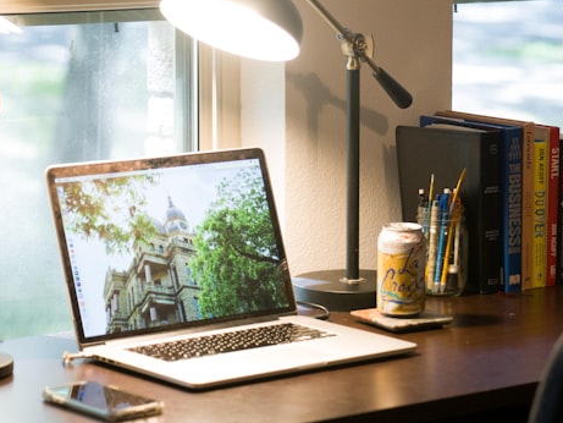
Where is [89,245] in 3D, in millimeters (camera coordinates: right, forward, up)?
(-269, 1929, -47)

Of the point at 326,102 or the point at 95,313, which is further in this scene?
the point at 326,102

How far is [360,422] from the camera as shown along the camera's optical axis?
1.64 meters

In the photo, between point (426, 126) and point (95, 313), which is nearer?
point (95, 313)

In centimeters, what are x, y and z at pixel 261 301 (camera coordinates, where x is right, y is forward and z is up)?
(-3, 206, -13)

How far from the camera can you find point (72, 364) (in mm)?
1870

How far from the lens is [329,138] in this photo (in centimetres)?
233

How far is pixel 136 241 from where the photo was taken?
6.45ft

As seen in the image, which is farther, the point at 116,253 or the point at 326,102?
the point at 326,102

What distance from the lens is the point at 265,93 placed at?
7.64 ft

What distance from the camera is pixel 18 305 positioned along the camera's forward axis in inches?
87.6

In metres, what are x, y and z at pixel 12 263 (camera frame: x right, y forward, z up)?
(-0.43, 2.21, -0.08)

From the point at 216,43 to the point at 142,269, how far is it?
0.36 meters

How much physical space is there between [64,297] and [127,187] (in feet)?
1.21

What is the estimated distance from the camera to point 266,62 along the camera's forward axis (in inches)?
91.3

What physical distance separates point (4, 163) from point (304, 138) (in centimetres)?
50

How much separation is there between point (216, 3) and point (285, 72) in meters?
0.32

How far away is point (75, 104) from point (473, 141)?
65 cm

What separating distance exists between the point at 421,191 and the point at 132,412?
0.85 meters

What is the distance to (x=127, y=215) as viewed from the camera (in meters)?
1.97

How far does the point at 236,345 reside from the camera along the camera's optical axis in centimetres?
192
